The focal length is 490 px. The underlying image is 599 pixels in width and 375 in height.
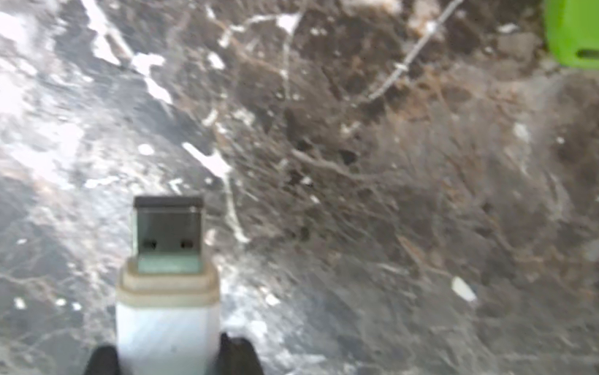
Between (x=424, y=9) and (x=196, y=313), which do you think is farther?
(x=424, y=9)

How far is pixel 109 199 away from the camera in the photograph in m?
0.14

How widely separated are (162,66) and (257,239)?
52 millimetres

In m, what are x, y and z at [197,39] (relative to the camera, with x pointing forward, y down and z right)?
(0.126, -0.037, -0.027)

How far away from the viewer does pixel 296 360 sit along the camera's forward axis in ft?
0.51

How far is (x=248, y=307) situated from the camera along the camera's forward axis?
0.15 metres

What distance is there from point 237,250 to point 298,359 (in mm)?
34

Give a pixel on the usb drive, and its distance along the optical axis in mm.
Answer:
[167,313], 86 mm

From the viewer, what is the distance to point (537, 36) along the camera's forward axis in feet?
0.44

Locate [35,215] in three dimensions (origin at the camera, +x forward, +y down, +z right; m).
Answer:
(0.137, 0.009, -0.078)

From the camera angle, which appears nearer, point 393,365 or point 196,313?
point 196,313

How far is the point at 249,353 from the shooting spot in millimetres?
95

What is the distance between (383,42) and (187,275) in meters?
0.08

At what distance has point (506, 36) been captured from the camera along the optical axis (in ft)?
0.44

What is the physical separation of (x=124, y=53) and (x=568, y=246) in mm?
123

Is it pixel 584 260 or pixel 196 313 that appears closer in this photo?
pixel 196 313

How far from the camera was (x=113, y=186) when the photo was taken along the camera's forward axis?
5.35 inches

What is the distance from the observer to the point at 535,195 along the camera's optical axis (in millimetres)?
146
